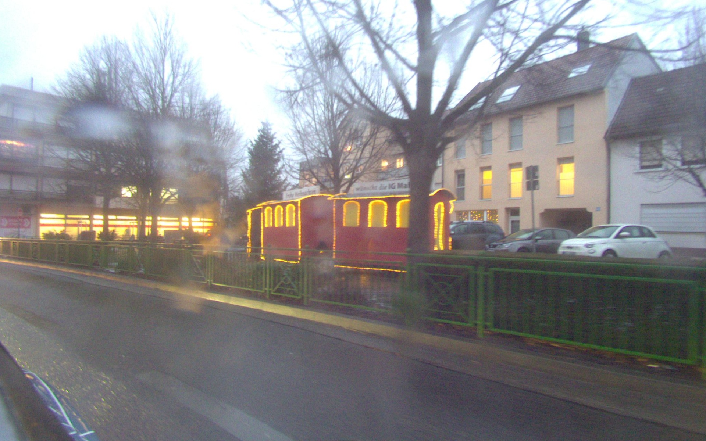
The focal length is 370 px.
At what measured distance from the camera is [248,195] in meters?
20.4

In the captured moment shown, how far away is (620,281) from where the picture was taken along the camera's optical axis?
3.61 meters

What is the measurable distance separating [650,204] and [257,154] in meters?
20.5

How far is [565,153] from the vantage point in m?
21.0

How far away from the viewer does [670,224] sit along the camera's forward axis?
17.8 metres

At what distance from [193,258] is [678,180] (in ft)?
70.5

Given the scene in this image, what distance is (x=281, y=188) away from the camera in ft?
69.6

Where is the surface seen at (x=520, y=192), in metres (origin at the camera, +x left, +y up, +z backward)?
(-10.93, 1.64, -23.23)

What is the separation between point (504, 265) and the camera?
4.32m

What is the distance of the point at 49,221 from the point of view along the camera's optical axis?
110 feet

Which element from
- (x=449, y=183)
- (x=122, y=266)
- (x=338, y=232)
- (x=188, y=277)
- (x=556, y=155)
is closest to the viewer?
(x=188, y=277)

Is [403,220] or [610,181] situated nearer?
[403,220]

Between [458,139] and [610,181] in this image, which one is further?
[610,181]

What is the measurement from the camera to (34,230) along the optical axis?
3279 cm

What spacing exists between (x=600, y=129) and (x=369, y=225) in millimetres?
17084

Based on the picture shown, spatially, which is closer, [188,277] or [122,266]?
[188,277]

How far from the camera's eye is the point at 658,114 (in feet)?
35.3

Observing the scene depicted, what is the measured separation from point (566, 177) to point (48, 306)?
23693 millimetres

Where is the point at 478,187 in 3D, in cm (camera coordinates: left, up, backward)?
(-890, 208, -2501)

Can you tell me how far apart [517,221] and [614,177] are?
18.6ft

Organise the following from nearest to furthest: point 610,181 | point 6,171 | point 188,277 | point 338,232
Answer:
point 188,277
point 338,232
point 610,181
point 6,171

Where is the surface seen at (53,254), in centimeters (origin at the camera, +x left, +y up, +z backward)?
(1157, -135, -1442)

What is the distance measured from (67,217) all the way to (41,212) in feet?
6.34
